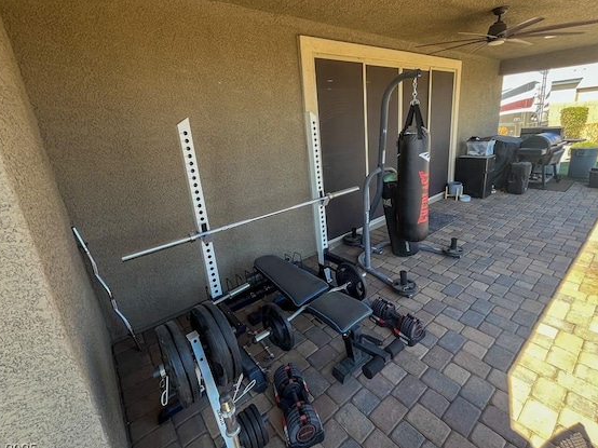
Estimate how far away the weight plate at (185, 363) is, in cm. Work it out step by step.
Edge pixels: (172, 320), (188, 405)
Physical size ≈ 38.9 cm
Size in pixels = √((188 - 172)² + (405 - 320)²) = 86 px
Focal length ≈ 270 px
Distance from the camera = focal length × physical size / size in pixels = 270 × 38.9 / 86 = 122.1 cm
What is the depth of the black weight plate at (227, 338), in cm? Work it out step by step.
Edge pixels: (210, 301), (239, 374)
Physical size ≈ 39.2 cm
Size in pixels = √((239 - 210)² + (374 - 301)²) = 79 px
Distance from the camera = focal length × physical size / size in pixels = 270 × 39.2 / 79 = 134.0 cm
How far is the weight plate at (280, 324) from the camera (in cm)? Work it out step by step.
Edge pixels: (266, 303), (289, 351)
Physical size ≈ 34.3 cm
Size in pixels = √((289 - 266)² + (351 - 303)²) = 53 px
Distance from the camera = focal length × physical size / size in pixels = 270 × 34.3 / 53 = 174.7 cm
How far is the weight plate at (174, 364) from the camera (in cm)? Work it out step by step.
Edge pixels: (169, 320), (187, 406)
Physical size ≈ 38.9 cm
Size in pixels = √((187 - 169)² + (406 - 320)²) = 88 px
Distance from the camera = focal length × physical size / size in pixels = 270 × 38.9 / 88 = 119.4 cm
